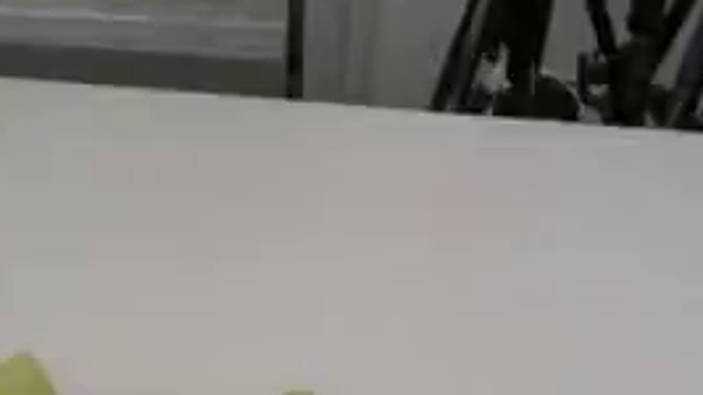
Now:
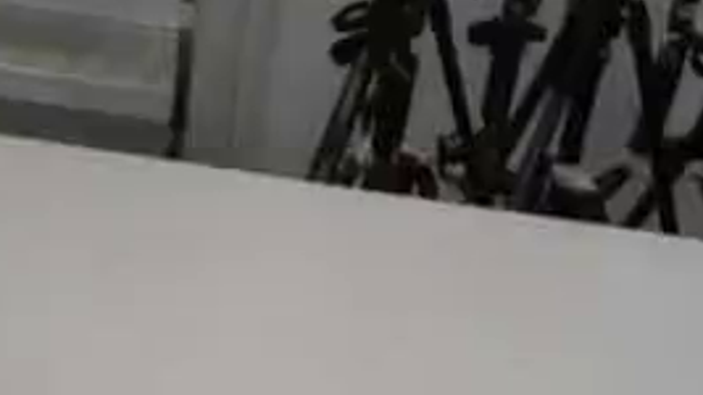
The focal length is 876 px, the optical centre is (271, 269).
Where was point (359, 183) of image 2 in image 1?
[490, 110]
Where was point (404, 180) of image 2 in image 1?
[540, 104]
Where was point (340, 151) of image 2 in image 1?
[469, 78]
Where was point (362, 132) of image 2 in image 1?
[491, 57]
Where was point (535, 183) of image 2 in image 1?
[690, 98]
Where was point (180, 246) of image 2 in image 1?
[326, 202]
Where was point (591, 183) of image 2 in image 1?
out of view
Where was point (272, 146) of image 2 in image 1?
[389, 77]
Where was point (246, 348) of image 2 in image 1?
[425, 326]
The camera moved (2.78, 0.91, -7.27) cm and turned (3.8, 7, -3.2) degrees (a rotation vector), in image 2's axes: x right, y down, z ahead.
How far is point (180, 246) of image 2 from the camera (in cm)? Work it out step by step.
In image 1: (326, 202)
Lens distortion: small
With the camera's turn undone = (326, 202) rotated by (-3.8, -7, 3.2) degrees = (221, 260)
Shift in x = 221 - 180 = 41 px
Pixels from centre = 221 - 271 = -50 px
Depth = (focal length × move right - pixels from centre × move ahead) / shift = (876 × 2.78 - (-50) × (-7.27)) / 41 = (2435.28 - 363.5) / 41 = 2071.78 / 41 = 50.5 cm
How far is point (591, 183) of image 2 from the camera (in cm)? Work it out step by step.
In image 1: out of view, so can't triangulate
Estimated depth ≈ 125.6 cm
